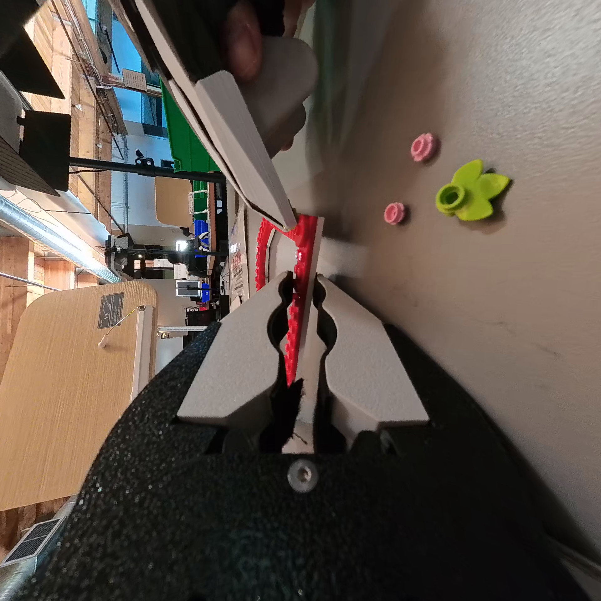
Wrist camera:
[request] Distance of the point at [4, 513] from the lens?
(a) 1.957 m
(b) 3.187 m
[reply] b
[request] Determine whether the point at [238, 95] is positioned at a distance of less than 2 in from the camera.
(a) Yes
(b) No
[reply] b
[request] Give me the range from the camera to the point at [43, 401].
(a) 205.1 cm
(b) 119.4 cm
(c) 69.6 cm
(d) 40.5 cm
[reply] d
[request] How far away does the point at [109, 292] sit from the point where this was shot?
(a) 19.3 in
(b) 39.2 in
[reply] a
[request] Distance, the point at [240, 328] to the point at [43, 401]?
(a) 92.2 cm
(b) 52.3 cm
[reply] b
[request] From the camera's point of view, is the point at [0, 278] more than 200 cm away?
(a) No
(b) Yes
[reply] b
